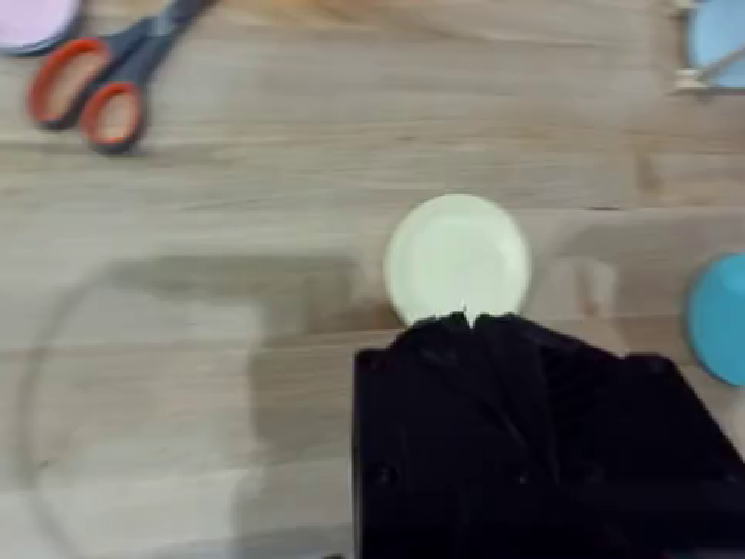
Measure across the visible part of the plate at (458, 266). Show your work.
True span ~ 11.6 cm
Edge pixels: (385, 261), (527, 254)
Span in pixels = sqrt((527 - 385)**2 + (261 - 254)**2) = 142 px
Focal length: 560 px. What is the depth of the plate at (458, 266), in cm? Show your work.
Depth = focal length * true span / span in pixels = 560 * 11.6 / 142 = 45.7 cm
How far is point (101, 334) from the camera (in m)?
0.39
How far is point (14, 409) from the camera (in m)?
0.37
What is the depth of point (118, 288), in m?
0.39
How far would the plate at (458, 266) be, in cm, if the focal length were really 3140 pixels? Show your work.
Depth = focal length * true span / span in pixels = 3140 * 11.6 / 142 = 256.5 cm
